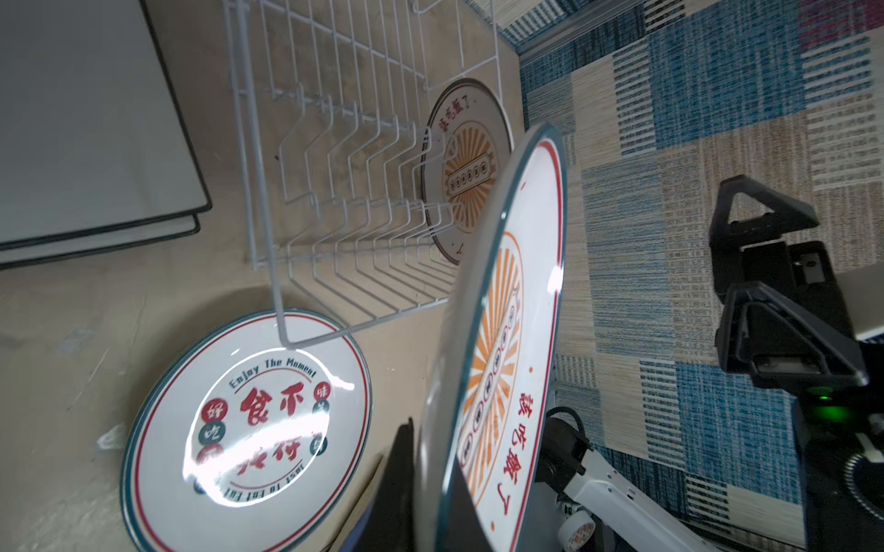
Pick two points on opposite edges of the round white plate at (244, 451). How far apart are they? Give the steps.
Actual span ≈ 19.6 cm
Edges: (132, 431), (367, 431)
Apparent span = 367 - 132 = 235 px
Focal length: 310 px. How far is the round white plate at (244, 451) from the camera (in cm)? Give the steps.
Depth = focal length * actual span / apparent span = 310 * 19.6 / 235 = 25.9 cm
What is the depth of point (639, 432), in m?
0.677
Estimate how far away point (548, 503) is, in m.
0.703
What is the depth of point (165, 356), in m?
0.241
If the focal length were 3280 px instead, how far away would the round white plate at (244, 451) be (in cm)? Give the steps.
Depth = focal length * actual span / apparent span = 3280 * 19.6 / 235 = 273.6 cm
